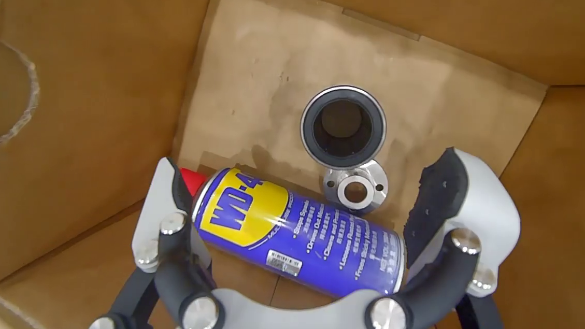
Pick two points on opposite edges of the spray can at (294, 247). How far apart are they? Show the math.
Physical size ≈ 5.9 cm
Opposite edges: (283, 275), (314, 200)
Size in the image = √((314 − 283)² + (275 − 200)²) = 81 px
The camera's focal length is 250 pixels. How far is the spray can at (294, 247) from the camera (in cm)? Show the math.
Depth = focal length × physical size ÷ size in the image = 250 × 5.9 ÷ 81 = 18.2 cm
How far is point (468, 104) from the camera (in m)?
0.196
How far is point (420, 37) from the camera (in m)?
0.192
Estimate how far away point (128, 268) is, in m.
0.164
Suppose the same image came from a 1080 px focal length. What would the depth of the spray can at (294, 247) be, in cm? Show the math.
Depth = focal length × physical size ÷ size in the image = 1080 × 5.9 ÷ 81 = 78.7 cm
